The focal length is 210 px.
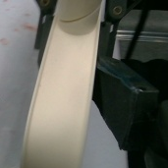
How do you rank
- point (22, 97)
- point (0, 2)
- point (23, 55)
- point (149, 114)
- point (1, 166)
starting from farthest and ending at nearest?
point (0, 2), point (23, 55), point (22, 97), point (1, 166), point (149, 114)

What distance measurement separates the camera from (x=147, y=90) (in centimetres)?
8.4

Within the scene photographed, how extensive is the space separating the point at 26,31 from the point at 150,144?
0.255 metres

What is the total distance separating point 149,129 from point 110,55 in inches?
2.90

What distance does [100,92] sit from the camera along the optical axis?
4.04 inches

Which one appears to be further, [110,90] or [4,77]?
[4,77]

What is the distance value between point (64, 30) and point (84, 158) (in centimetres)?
13.0

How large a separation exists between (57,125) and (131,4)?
10.1 centimetres

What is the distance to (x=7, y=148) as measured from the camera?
19.0 cm

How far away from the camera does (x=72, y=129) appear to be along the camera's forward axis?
8.8 cm

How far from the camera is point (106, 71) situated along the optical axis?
0.098 metres

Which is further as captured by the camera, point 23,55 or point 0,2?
point 0,2

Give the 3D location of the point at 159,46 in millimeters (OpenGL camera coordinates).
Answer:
(451, 230, -1456)

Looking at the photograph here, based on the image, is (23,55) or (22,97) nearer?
(22,97)

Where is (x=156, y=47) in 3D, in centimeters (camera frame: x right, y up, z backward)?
(43.2, 22.3, -144.9)

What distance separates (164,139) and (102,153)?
13.5 cm

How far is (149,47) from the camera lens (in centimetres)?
144.5

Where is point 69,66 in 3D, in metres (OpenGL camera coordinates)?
(-0.007, 0.008, -0.098)

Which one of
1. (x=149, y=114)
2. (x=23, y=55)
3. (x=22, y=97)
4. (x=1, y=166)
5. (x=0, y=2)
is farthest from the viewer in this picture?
(x=0, y=2)

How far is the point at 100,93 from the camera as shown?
10.3 centimetres

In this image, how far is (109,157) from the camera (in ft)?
0.658

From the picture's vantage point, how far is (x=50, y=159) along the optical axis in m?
0.085

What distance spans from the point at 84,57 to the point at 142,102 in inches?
1.19
